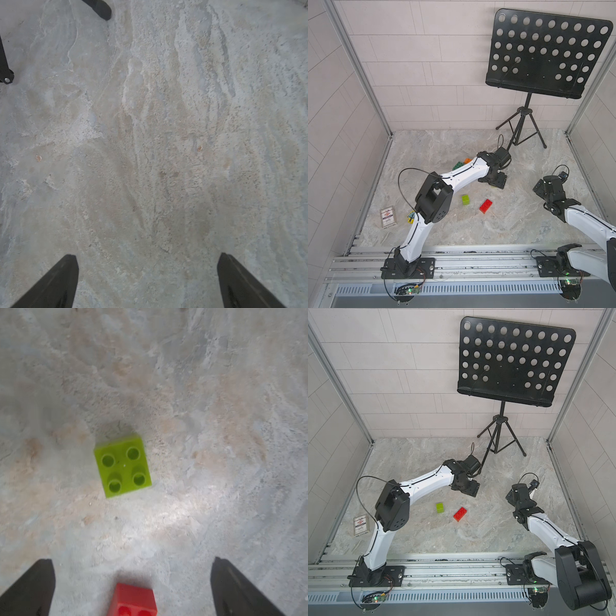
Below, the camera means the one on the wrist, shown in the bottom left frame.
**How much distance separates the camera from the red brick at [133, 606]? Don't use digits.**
fifteen centimetres

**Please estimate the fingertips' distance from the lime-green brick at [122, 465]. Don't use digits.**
six centimetres

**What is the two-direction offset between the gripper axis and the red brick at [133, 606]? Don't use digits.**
left zero centimetres and down eight centimetres

